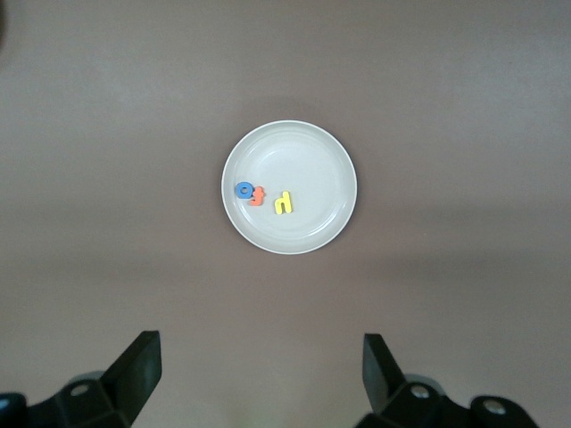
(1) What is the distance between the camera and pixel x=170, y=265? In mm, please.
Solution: 571 mm
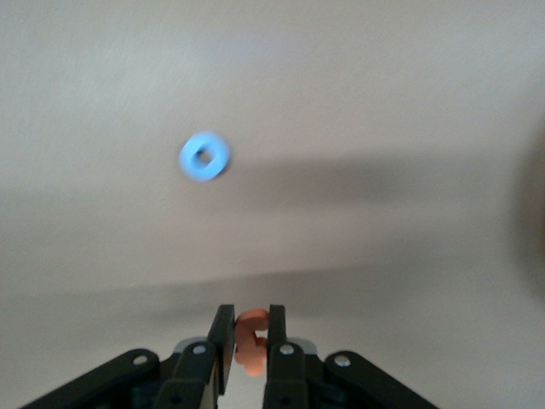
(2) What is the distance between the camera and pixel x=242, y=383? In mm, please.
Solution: 235 mm
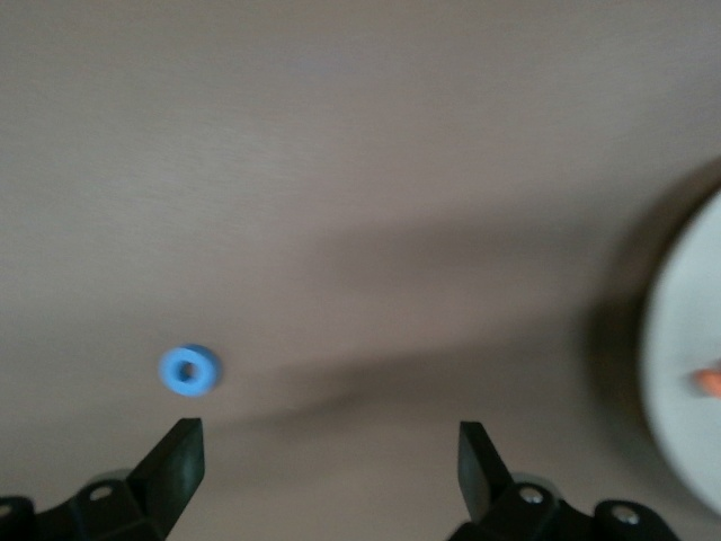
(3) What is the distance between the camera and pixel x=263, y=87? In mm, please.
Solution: 202 mm
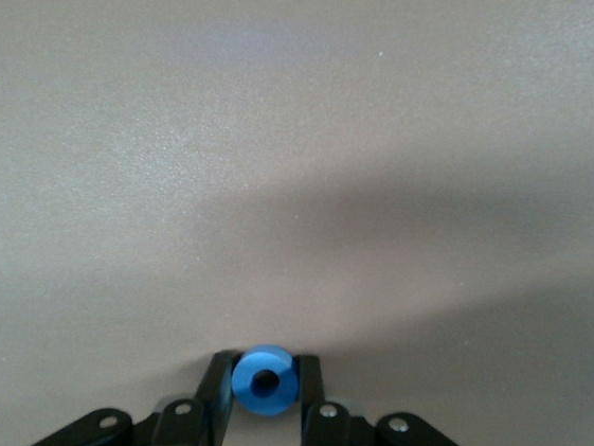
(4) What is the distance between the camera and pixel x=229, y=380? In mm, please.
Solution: 148 mm
